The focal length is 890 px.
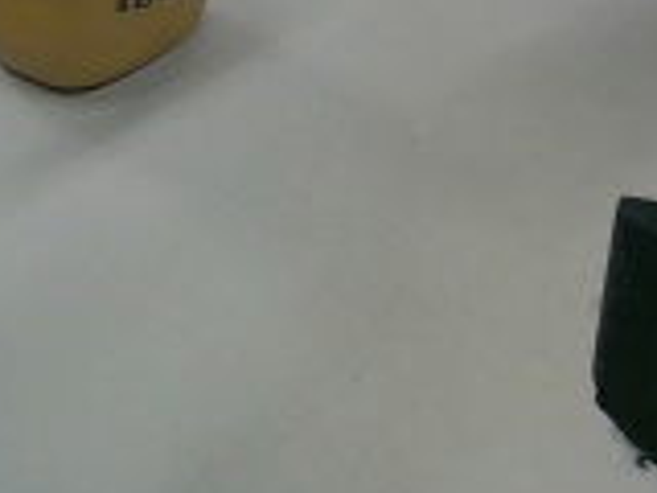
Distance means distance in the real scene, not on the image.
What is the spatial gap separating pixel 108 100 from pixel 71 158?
29mm

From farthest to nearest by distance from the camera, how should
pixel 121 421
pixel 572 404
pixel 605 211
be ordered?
1. pixel 605 211
2. pixel 572 404
3. pixel 121 421

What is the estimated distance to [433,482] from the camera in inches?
8.29

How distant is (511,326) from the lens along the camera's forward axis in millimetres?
244

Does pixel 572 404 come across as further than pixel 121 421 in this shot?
Yes

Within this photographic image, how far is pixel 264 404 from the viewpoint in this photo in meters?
0.216

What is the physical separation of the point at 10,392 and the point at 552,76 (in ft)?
0.697

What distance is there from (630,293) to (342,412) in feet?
0.423

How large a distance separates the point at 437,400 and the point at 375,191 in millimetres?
70

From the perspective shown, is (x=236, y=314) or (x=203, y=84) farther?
(x=203, y=84)

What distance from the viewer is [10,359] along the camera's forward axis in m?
0.211

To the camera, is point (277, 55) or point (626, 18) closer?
point (277, 55)

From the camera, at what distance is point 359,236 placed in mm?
256

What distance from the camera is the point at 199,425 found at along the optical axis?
0.209 metres

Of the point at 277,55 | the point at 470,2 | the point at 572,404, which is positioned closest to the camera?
the point at 572,404

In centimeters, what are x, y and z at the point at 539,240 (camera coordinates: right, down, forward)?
(5.9, -0.2, 26.7)

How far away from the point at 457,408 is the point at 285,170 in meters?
0.087

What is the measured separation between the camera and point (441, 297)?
0.247m

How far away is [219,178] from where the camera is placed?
262mm

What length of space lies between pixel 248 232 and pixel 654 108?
153 millimetres

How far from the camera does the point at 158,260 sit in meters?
0.238

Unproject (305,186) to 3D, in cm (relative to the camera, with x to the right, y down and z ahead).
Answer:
(-0.7, -1.8, 26.5)

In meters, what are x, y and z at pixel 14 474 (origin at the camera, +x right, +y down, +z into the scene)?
(-0.069, 0.050, 0.192)
